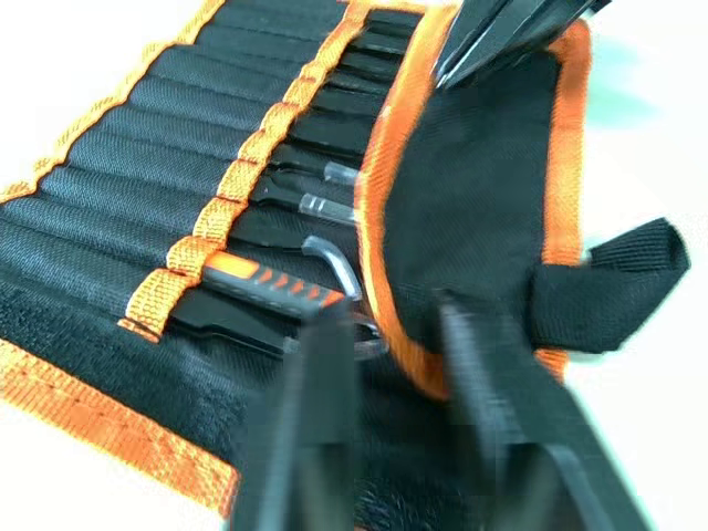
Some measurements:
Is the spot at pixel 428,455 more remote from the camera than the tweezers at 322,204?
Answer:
No.
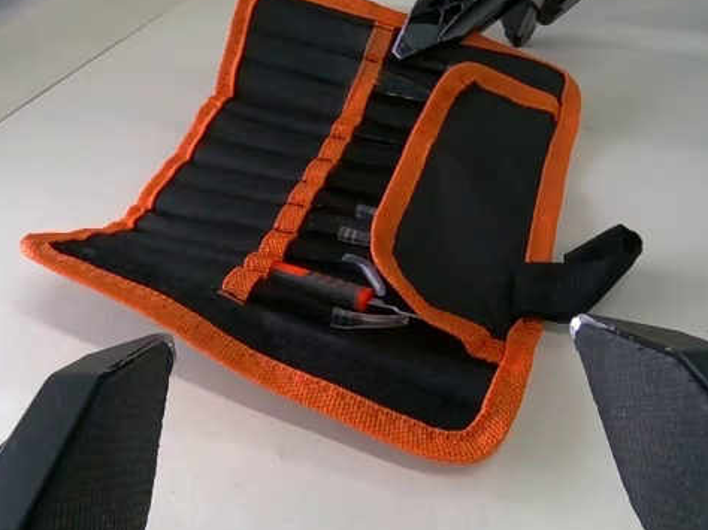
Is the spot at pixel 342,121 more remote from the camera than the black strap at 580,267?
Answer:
Yes.
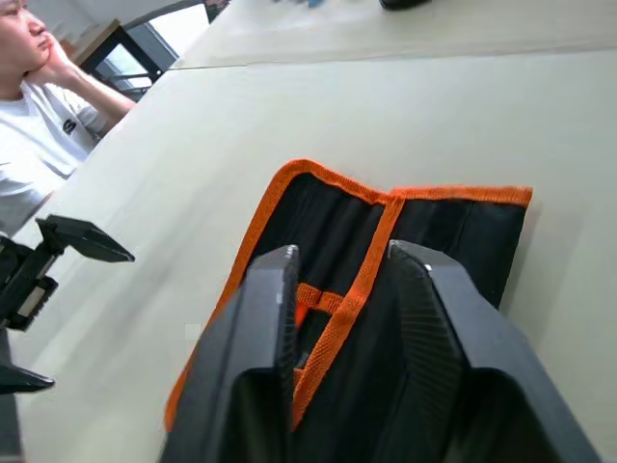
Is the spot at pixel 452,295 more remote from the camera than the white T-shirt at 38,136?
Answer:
No.
